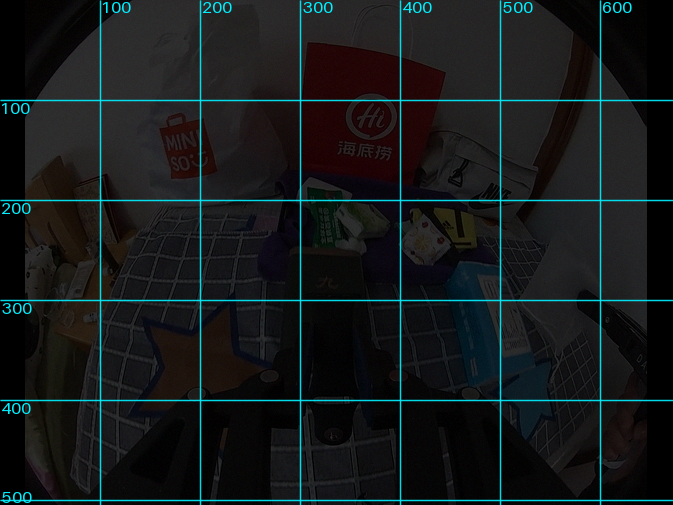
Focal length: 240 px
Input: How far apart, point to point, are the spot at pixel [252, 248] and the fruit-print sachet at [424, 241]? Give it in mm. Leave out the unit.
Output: 246
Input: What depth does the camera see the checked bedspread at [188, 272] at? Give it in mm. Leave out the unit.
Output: 281
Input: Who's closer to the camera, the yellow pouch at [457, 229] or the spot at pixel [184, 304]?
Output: spot at pixel [184, 304]
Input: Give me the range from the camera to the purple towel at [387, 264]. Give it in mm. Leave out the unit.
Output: 291
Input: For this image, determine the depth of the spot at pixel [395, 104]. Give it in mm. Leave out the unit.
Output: 308
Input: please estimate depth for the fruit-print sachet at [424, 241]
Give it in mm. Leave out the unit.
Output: 333
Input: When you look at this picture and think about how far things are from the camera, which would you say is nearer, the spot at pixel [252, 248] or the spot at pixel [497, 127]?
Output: spot at pixel [252, 248]
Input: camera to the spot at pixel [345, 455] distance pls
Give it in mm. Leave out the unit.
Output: 177
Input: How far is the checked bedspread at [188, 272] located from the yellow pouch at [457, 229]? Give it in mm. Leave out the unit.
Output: 400
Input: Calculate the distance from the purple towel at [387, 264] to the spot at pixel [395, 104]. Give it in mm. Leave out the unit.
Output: 264
